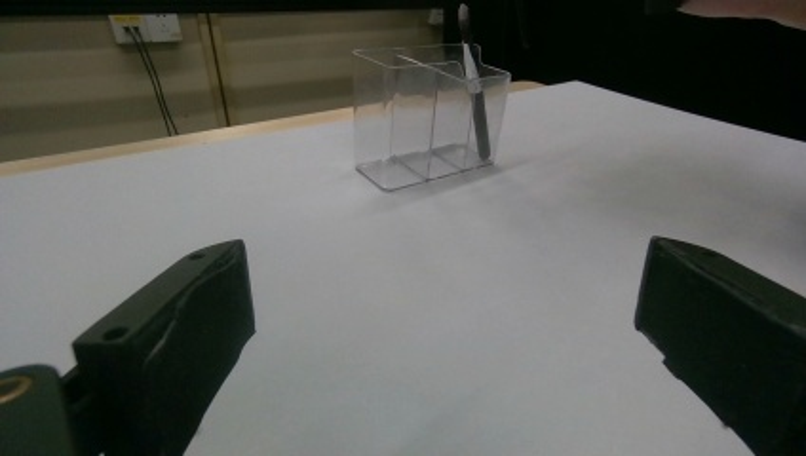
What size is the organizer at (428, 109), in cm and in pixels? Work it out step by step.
Actual span ~ 13.1 cm
Edges: (353, 120), (501, 112)
Apparent span = sqrt((501 - 353)**2 + (120 - 112)**2) = 148 px
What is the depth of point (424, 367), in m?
0.20
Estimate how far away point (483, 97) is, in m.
0.35
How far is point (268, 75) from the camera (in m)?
1.48
